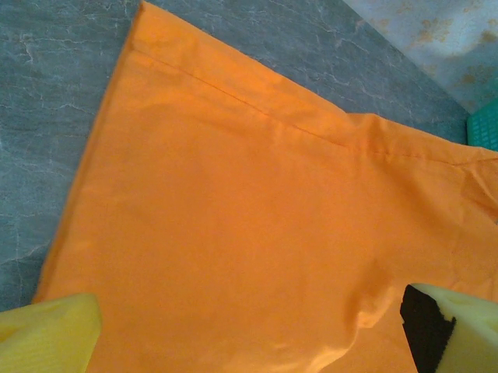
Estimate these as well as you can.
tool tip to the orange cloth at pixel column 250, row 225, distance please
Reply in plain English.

Distance from the fingertips to the orange cloth at pixel column 250, row 225: 16.3 centimeters.

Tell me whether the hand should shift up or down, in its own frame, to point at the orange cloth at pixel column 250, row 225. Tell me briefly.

Go down.

